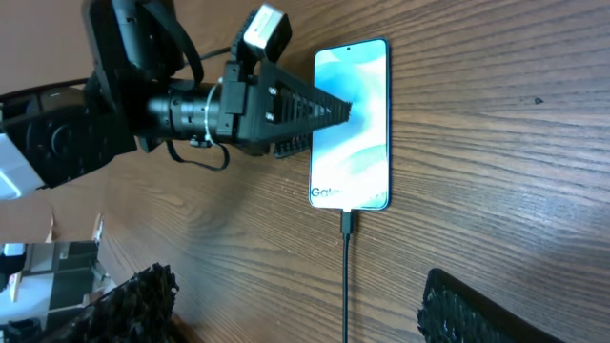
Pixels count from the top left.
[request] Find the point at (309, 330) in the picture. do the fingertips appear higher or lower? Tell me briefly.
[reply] In the picture, the fingertips appear higher than the point at (309, 330).
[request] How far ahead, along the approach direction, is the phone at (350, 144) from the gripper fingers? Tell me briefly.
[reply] 21.0 centimeters ahead.
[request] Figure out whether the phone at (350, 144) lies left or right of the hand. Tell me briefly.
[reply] My answer: right.
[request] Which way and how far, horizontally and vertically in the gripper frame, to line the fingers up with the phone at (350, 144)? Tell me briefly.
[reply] Go 4.5 centimeters right and 3.0 centimeters down.
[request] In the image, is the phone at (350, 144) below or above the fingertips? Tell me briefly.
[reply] In the image, the phone at (350, 144) is above the fingertips.
